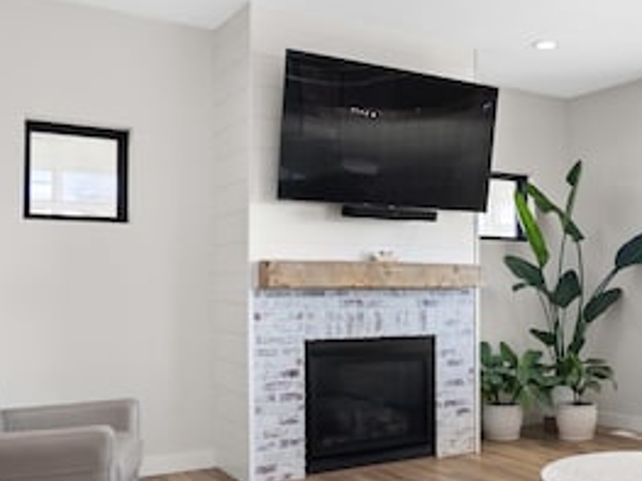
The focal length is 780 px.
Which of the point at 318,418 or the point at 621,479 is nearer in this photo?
the point at 621,479

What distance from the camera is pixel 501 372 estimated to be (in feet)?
17.8

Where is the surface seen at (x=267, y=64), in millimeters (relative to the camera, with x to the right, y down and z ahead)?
(-255, -962, 4586)

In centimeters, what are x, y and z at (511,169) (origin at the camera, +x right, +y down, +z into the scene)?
(148, -55, 592)

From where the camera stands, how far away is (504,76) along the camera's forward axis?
18.6 ft

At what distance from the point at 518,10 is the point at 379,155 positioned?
1139 mm

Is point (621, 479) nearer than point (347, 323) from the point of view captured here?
Yes

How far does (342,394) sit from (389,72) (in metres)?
1.93

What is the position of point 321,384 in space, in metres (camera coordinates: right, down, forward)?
(0.02, 0.85, 4.66)

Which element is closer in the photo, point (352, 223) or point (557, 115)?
point (352, 223)

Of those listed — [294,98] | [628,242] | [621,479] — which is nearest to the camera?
[621,479]

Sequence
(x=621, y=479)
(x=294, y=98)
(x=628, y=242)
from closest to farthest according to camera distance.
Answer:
(x=621, y=479)
(x=294, y=98)
(x=628, y=242)

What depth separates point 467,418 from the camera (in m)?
5.00

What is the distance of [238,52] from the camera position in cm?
469

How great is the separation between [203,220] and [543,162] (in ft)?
8.88

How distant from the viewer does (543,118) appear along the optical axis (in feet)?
20.0

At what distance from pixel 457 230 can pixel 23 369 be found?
2.61 metres

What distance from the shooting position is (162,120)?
4.91 metres

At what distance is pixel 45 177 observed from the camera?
474cm

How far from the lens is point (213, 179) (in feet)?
16.4

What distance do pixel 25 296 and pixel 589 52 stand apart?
11.9 feet

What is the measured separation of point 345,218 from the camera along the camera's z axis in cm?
478

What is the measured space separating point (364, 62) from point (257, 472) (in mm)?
2457
